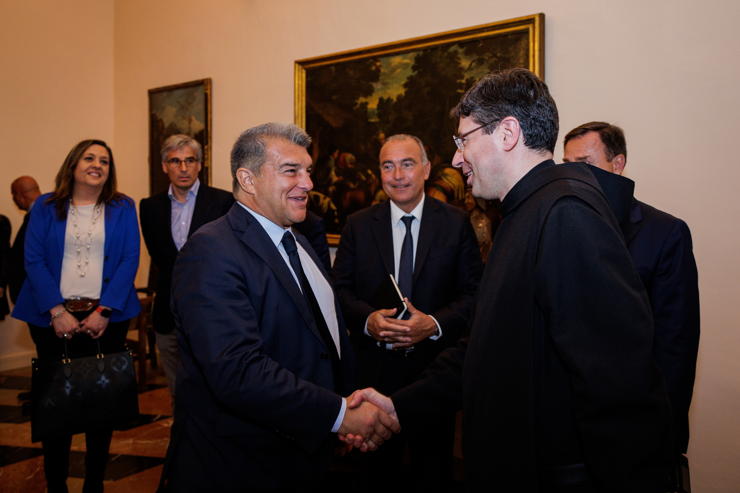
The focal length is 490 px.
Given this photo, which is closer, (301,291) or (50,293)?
(301,291)

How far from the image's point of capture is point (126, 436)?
13.5ft

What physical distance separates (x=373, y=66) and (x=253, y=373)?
11.5 feet

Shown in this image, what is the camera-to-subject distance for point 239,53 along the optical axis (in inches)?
213

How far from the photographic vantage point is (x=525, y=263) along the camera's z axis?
128cm

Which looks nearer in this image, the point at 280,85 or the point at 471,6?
the point at 471,6

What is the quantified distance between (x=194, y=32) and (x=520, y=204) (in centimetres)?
563

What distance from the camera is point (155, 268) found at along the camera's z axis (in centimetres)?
597

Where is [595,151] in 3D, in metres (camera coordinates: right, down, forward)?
(1.19, -0.50, 2.57)

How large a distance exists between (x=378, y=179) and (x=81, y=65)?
4719mm

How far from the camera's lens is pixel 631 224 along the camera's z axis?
2.23 meters

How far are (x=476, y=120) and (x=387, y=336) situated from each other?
1.39 meters

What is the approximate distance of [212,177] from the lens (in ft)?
18.7

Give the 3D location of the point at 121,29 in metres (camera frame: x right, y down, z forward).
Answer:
(-3.40, -2.97, 6.65)

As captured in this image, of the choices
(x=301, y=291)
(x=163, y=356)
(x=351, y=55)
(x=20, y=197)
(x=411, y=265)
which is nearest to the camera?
(x=301, y=291)

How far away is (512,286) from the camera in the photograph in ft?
4.25

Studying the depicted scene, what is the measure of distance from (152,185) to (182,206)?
2.85m

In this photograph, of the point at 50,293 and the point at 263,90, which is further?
the point at 263,90

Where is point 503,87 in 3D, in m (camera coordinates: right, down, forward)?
(0.41, -0.50, 1.51)

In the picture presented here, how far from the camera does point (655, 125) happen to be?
319cm

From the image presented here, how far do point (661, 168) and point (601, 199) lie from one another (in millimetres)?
2329

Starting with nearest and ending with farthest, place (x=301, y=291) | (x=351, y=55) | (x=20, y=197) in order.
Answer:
(x=301, y=291), (x=351, y=55), (x=20, y=197)

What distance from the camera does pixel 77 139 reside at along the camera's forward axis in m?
6.46
